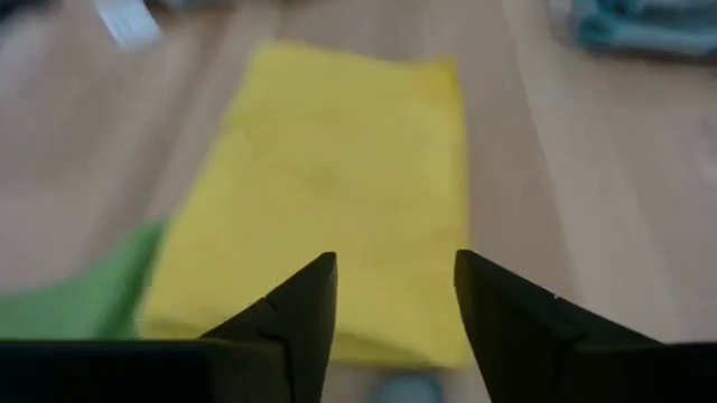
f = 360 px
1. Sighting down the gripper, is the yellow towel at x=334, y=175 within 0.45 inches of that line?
no
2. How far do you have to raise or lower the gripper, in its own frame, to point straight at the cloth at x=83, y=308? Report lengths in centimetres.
down: 4.9 centimetres
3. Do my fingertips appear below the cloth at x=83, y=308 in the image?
no
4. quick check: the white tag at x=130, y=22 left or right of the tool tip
left
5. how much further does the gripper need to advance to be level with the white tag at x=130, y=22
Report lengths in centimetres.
24.2 centimetres
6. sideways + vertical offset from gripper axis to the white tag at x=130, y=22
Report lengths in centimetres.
left: 20.6 centimetres; up: 9.2 centimetres
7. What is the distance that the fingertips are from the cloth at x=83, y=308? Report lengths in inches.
6.0 inches
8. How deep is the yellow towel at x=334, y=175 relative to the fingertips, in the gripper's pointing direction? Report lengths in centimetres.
9.6 centimetres
